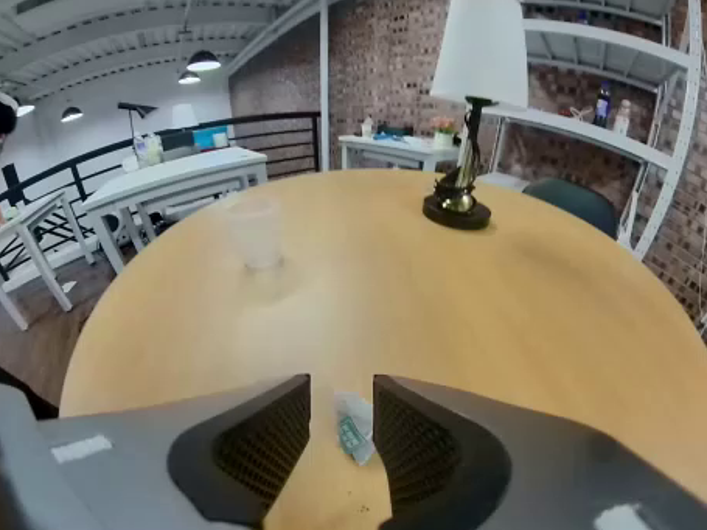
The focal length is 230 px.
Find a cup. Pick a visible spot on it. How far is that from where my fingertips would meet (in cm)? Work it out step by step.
Where the fingertips would meet: pixel (330, 372), depth ≈ 10.7 cm
Cup: pixel (255, 218), depth ≈ 24.6 cm
Ahead = object depth − fingertip depth = 24.6 − 10.7 = 13.9 cm
Right of the fingertips ≈ -9.1 cm
Down from the fingertips ≈ -10.2 cm
Total distance = √(ahead² + right² + down²) = √(13.9² + (-9.1)² + (-10.2)²) = 19.5 cm
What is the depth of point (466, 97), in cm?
29.8
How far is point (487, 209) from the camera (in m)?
0.396
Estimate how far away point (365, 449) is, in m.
0.125
